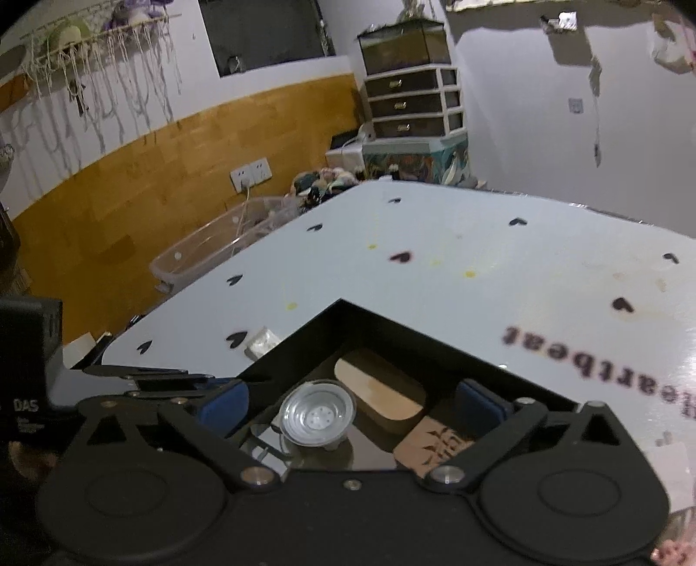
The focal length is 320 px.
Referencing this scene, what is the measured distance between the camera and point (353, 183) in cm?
117.9

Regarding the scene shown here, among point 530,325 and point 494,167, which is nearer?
point 530,325

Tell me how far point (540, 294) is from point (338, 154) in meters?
1.178

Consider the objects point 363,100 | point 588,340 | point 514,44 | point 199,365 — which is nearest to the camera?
point 588,340

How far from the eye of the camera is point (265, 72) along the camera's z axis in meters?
1.025

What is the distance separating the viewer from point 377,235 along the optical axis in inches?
19.70

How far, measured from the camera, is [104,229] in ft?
2.616

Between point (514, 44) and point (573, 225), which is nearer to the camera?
point (573, 225)

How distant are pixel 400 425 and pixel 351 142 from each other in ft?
4.581

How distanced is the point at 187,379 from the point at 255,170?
3.676ft

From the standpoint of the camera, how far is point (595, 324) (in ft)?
0.834

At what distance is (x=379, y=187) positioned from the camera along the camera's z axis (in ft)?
2.290

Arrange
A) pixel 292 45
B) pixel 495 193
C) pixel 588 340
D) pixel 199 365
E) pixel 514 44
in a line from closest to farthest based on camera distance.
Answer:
pixel 588 340
pixel 199 365
pixel 495 193
pixel 514 44
pixel 292 45

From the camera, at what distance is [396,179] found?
3.696 feet

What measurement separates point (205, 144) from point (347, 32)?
89.5cm

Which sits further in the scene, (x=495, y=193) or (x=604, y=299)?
(x=495, y=193)

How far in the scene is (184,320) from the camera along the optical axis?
434mm

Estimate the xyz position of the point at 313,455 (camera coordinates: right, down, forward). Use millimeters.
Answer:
(-30, 109, 212)

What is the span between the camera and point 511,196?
51.9cm

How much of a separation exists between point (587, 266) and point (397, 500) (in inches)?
15.68

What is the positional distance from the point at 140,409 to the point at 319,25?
1.763 metres

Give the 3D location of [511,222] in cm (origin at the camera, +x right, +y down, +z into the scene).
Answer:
(24.1, -12.2, 44.6)

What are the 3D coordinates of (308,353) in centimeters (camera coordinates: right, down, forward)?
(-3.7, 4.1, 25.7)
